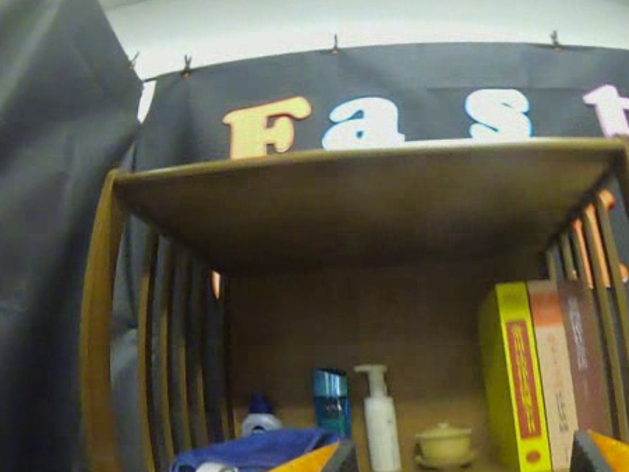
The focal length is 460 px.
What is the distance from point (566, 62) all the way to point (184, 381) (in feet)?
5.342

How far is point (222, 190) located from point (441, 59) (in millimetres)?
1264

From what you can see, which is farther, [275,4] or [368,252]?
[275,4]

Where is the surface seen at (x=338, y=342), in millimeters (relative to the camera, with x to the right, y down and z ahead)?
(33, 200, 737)

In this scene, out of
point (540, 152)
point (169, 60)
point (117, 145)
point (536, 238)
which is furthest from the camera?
point (169, 60)

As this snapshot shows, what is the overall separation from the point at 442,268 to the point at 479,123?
74.3cm

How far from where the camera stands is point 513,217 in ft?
1.894

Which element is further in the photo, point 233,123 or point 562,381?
point 233,123

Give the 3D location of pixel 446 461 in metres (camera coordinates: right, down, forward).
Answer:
(0.161, 0.357, 0.539)

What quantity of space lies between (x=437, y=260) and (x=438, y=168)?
327mm

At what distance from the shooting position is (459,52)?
1476mm

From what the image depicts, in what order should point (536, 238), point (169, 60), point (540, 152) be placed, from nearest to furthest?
point (540, 152)
point (536, 238)
point (169, 60)

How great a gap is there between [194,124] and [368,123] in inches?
25.17

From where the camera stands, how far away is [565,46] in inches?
55.46

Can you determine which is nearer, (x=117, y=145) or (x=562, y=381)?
(x=562, y=381)

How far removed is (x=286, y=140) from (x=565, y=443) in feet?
4.078

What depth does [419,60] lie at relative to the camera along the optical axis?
4.876 feet

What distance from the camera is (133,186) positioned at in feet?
1.688

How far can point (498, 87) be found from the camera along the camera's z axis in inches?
53.21

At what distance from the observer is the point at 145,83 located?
1.801 m

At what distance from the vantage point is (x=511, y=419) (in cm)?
48.7

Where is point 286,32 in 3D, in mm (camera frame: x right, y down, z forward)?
(-185, -993, 1813)

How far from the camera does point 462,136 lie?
1.266 meters
